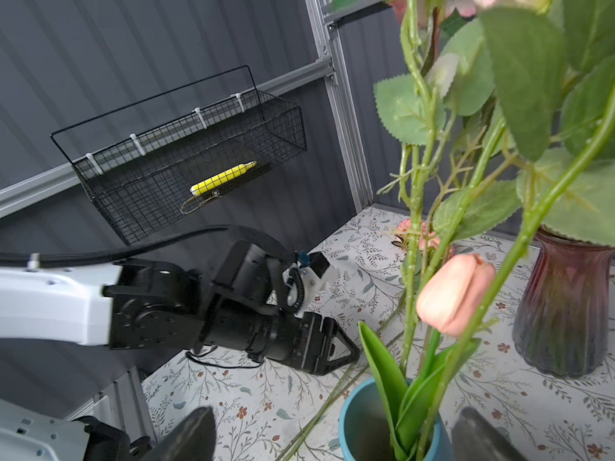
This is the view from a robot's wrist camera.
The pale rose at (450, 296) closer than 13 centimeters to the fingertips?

yes

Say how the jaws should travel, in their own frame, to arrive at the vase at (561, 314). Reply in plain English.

You'd move 25.5 centimeters right, 11.6 centimeters down and 21.3 centimeters forward.

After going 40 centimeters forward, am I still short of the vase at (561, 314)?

no

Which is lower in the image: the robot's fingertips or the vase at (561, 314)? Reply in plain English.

In the image, the robot's fingertips appear lower than the vase at (561, 314).

